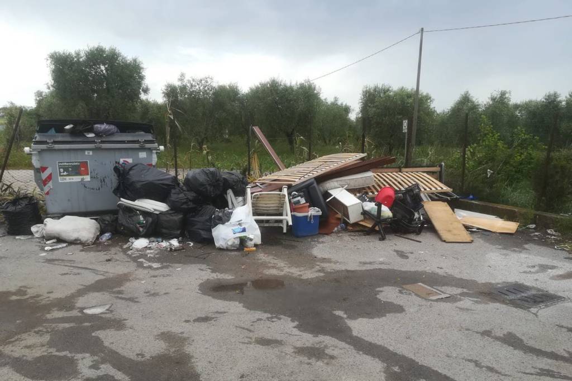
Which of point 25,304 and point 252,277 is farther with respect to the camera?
point 252,277

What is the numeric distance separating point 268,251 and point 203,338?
2.71 metres

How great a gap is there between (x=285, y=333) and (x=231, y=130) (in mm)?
27009

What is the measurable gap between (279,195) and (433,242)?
2.70 meters

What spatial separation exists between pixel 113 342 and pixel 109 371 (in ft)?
1.40

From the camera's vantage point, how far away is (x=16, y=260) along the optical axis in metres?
5.19

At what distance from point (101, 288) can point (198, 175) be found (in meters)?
2.63

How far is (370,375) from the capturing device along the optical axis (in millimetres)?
2678

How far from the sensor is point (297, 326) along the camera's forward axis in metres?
3.41

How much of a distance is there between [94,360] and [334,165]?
18.2ft

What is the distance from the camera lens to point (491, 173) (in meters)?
8.94

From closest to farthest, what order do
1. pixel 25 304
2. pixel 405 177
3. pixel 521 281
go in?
pixel 25 304
pixel 521 281
pixel 405 177

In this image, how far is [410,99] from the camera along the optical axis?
22.7m

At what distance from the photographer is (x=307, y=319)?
3559 mm

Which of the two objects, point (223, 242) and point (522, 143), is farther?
point (522, 143)

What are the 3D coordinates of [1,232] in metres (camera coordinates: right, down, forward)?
(-4.81, 0.71, 6.37)

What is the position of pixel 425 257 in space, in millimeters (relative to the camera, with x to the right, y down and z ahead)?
(2071, 996, 5574)

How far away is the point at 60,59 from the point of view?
24.8 meters

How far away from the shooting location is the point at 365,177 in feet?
25.0

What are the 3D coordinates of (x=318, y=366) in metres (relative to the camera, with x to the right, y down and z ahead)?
(0.24, 1.30, 2.78)

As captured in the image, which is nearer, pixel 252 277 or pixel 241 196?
pixel 252 277

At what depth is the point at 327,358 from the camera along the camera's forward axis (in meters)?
2.88

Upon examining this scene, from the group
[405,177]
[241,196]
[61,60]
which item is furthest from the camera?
[61,60]
